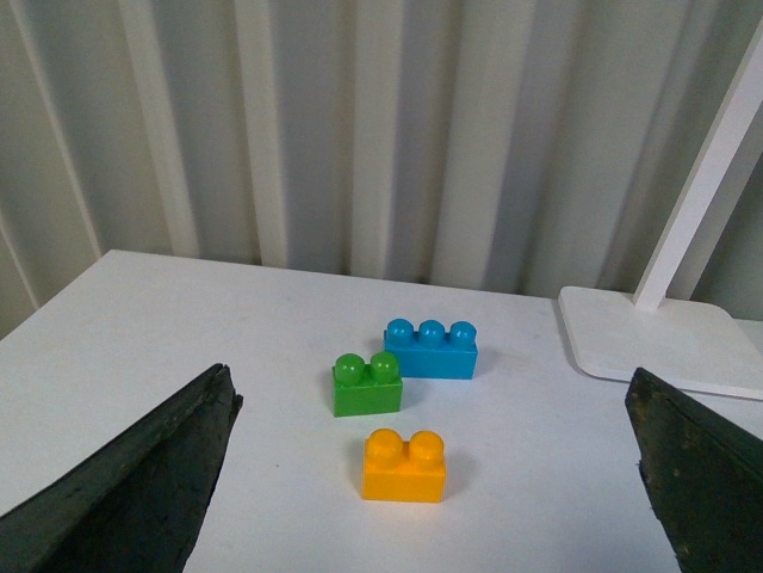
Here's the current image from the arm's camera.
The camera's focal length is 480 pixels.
Tell me how far the end effector's fingertips are from the small yellow plastic two-stud block.
285 millimeters
